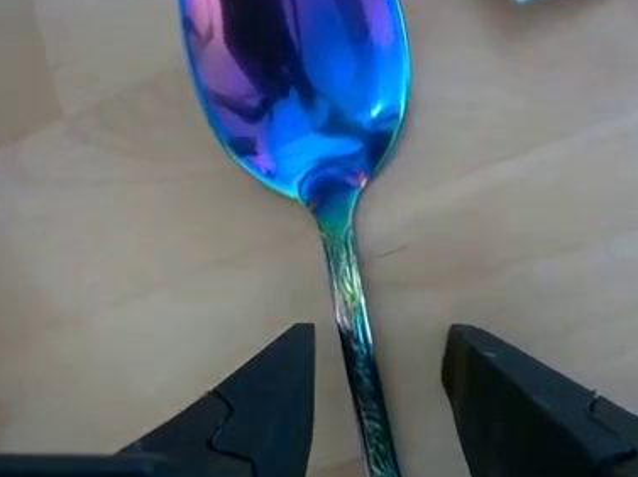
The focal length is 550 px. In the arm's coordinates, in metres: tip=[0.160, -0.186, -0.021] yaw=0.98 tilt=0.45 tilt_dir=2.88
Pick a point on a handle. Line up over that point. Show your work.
Handle: at (359, 394)
Spot straight below the gripper: (371, 343)
Offset right in the image ≈ -0.002 m
Offset up in the image ≈ -0.008 m
Image right, in the arm's axes = (cos(yaw), sin(yaw)) = (cos(0.98), sin(0.98)) = (0.557, 0.830)
Image up, in the arm's axes = (-sin(yaw), cos(yaw)) = (-0.830, 0.557)
Move = offset right * image right + offset up * image up = -0.002 * (0.557, 0.830) + (-0.008) * (-0.830, 0.557) = (0.006, -0.006) m
Target = tip + move = (0.160, -0.186) + (0.006, -0.006) = (0.166, -0.192) m
Length of the move = sqrt(0.006^2 + (-0.006)^2) = 0.008 m
Already lined up (within 0.02 m)? 0.008 < 0.02, so yes
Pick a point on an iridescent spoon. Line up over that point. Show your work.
Iridescent spoon: at (291, 56)
Spot straight below the gripper: (371, 343)
Offset right in the image ≈ -0.013 m
Offset up in the image ≈ 0.055 m
Image right, in the arm's axes = (cos(yaw), sin(yaw)) = (cos(0.98), sin(0.98)) = (0.557, 0.830)
Image up, in the arm's axes = (-sin(yaw), cos(yaw)) = (-0.830, 0.557)
Move = offset right * image right + offset up * image up = -0.013 * (0.557, 0.830) + 0.055 * (-0.830, 0.557) = (-0.053, 0.020) m
Target = tip + move = (0.160, -0.186) + (-0.053, 0.020) = (0.107, -0.166) m
Length of the move = sqrt((-0.053)^2 + 0.020^2) = 0.057 m
Already lined up (within 0.02 m)? 0.057 >= 0.02, so no
